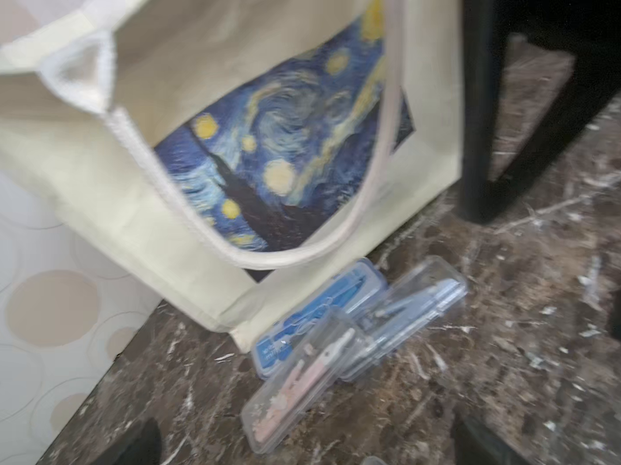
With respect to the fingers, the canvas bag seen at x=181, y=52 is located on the left.
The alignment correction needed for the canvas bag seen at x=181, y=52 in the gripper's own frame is 2.8 in left and 4.4 in up.
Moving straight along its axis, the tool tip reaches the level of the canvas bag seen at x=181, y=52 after 5.5 in.
